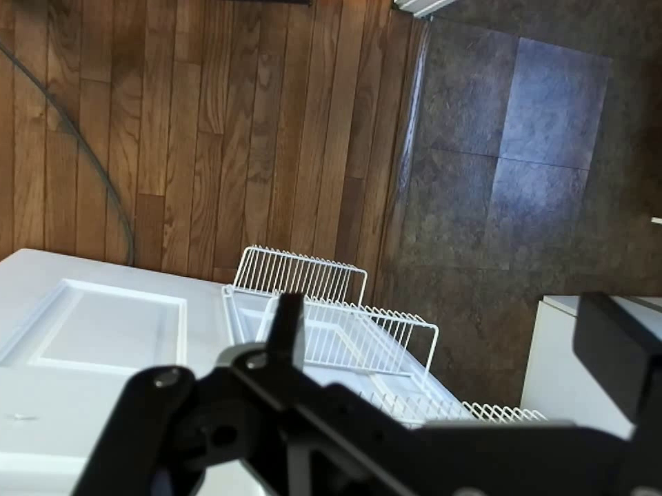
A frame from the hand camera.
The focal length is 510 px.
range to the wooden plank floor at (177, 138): 108.3 cm.
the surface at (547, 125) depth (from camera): 129.8 cm.
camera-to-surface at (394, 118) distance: 119.3 cm.
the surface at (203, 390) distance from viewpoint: 11.2 cm.
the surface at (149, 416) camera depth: 9.7 cm.
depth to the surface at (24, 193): 103.6 cm.
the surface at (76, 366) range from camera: 63.4 cm.
